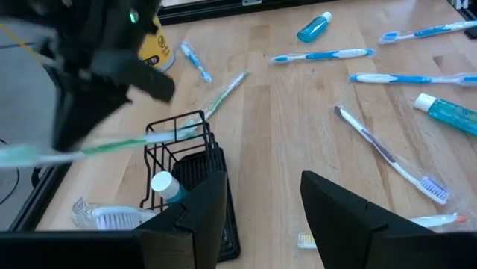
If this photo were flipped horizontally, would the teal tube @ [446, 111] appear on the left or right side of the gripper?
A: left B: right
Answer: A: left
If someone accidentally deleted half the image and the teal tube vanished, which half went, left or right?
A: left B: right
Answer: B: right
